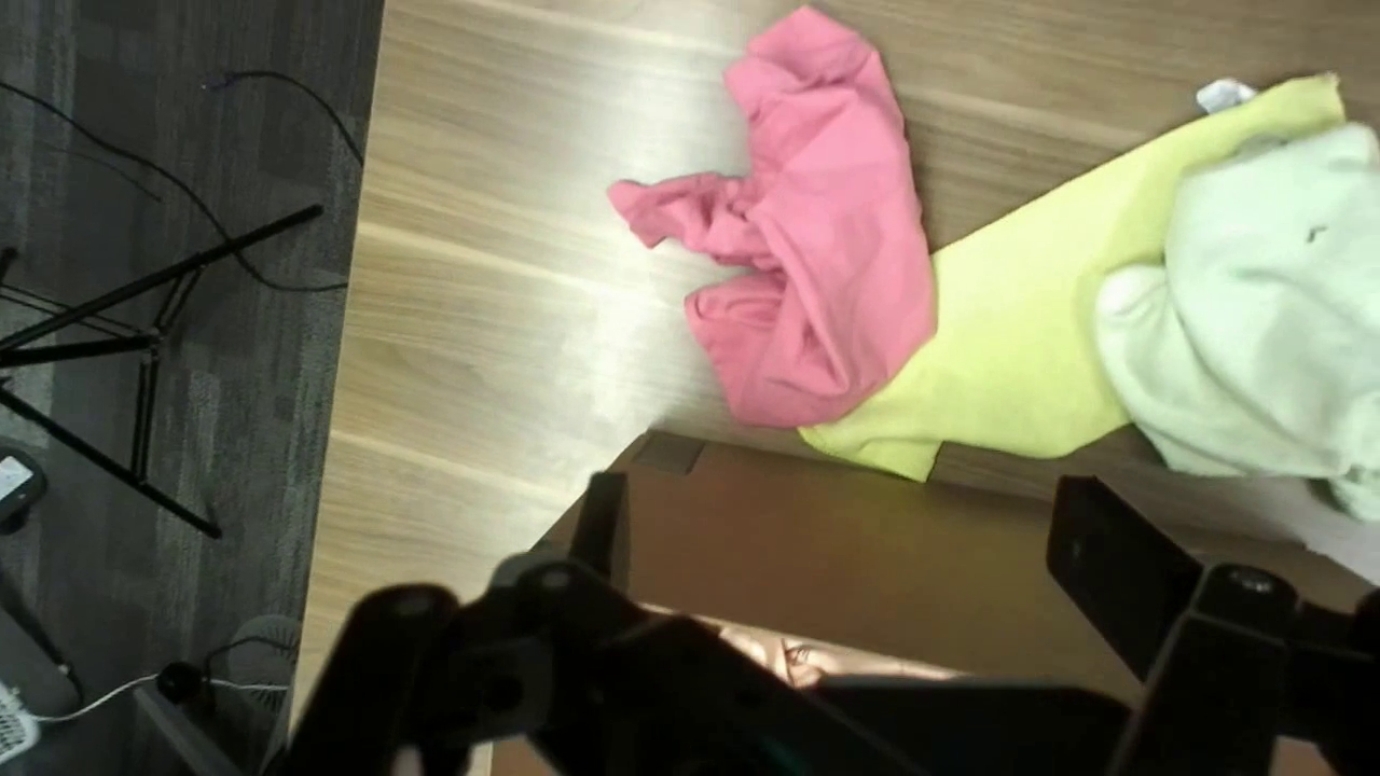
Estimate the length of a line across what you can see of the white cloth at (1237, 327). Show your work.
Real size ≈ 19.6 cm
Edge pixels: (1237, 155), (1237, 474)
Apparent size = 474 − 155 = 319 px
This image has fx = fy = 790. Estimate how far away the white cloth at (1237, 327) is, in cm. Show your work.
Distance = focal length × real size / apparent size = 790 × 19.6 / 319 = 48.5 cm
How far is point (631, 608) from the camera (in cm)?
10.8
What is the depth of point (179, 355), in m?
1.504
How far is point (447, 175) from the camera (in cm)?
57.8
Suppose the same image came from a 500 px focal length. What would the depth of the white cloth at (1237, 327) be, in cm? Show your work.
Distance = focal length × real size / apparent size = 500 × 19.6 / 319 = 30.7 cm
